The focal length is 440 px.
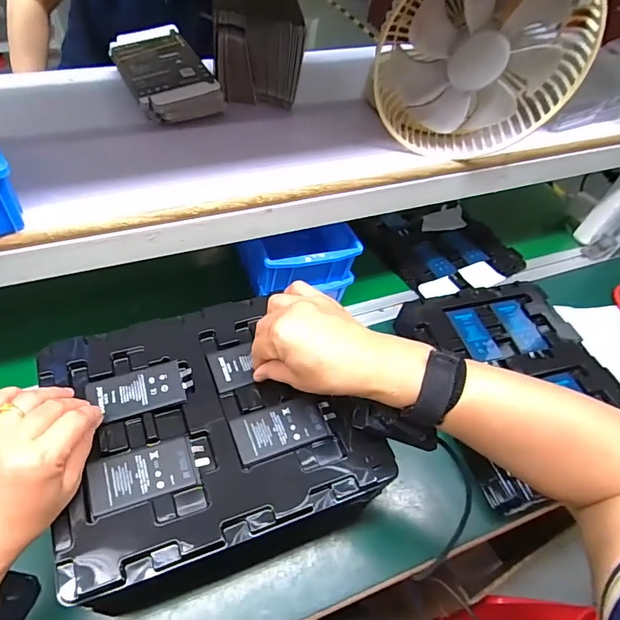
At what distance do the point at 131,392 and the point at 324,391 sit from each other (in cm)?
17.3

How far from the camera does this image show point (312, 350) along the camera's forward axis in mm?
331

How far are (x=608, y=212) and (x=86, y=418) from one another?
0.850m

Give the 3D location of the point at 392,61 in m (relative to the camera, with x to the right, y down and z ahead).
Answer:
(0.085, -0.262, 0.483)

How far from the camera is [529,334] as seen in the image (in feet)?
2.046

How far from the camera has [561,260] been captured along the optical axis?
0.819 m

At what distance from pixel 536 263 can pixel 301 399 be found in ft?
1.881

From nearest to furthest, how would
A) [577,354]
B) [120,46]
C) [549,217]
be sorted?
[120,46] → [577,354] → [549,217]

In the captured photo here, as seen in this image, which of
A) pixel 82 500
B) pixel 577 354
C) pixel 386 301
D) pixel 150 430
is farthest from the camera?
pixel 386 301

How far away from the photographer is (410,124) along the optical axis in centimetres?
53.4

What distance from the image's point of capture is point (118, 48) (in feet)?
1.714

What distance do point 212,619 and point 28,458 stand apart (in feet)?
0.823

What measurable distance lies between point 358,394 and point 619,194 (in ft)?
2.216

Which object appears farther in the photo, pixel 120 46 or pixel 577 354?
pixel 577 354

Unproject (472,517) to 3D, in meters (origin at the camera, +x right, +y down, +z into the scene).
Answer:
(0.178, 0.230, 0.490)

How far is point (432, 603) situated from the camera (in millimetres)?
941

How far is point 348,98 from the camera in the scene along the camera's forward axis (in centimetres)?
57.5

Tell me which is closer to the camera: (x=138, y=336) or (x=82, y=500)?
(x=82, y=500)

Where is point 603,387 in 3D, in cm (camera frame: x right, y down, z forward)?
(36.7, 10.0, 58.2)

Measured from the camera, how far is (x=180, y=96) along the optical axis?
18.11 inches

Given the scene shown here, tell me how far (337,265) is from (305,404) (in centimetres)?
23.5

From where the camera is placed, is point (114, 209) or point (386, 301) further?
point (386, 301)

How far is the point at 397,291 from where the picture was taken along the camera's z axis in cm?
71.7
